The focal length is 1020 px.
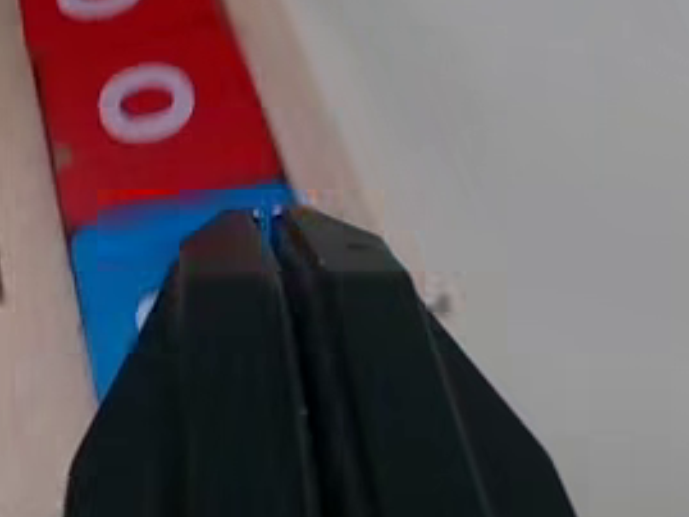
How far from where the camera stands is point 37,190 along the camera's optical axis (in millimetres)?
152

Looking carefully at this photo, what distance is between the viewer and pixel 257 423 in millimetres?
65

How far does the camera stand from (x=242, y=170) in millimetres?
143

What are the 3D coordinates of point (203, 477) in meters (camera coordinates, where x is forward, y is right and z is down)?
(0.063, -0.009, 0.013)

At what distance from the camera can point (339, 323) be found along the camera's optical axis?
72 mm

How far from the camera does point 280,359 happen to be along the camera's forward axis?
69 mm

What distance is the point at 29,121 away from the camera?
6.20 inches

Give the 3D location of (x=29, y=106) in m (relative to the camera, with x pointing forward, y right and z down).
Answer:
(0.158, -0.051, -0.024)

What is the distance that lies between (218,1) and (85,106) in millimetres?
29

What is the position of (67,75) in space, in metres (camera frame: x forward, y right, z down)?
(0.149, -0.042, -0.028)

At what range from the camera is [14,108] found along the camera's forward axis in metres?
0.159

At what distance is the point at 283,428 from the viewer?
65 mm

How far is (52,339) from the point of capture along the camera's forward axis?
5.60 inches

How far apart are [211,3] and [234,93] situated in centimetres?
1.9

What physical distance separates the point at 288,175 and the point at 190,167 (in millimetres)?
14
